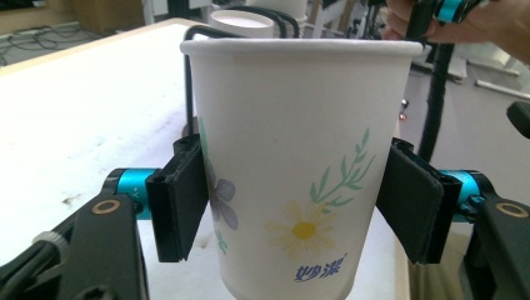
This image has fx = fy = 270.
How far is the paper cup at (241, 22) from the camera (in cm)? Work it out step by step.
True span ≈ 5.2 cm
Edge pixels: (210, 15), (272, 30)
Span in pixels = √((272 − 210)² + (30 − 15)²) = 64 px
Distance = focal length × true span / span in pixels = 270 × 5.2 / 64 = 21.9 cm
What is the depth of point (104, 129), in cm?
29.7
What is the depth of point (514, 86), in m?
2.599
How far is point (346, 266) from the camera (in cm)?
8.9
